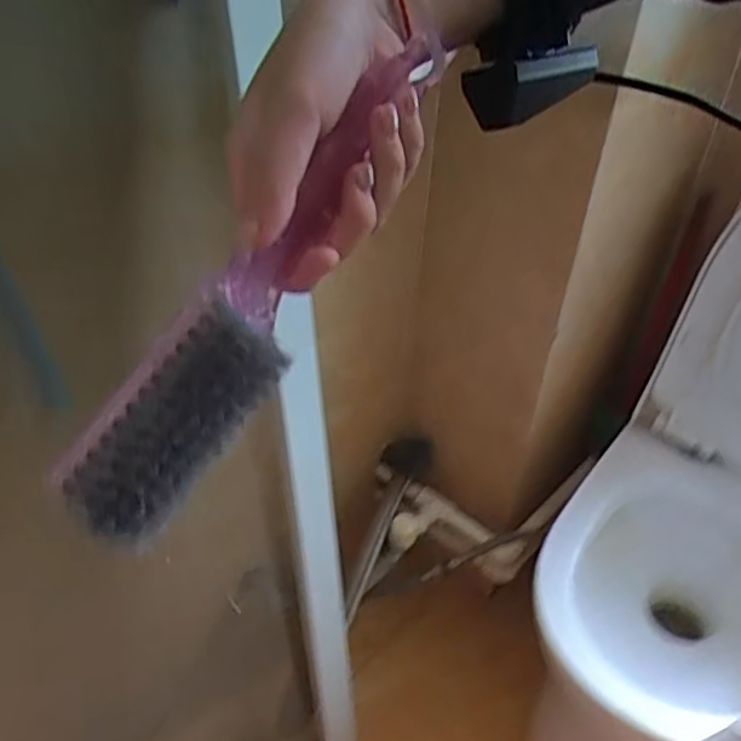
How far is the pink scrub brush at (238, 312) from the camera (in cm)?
28.8
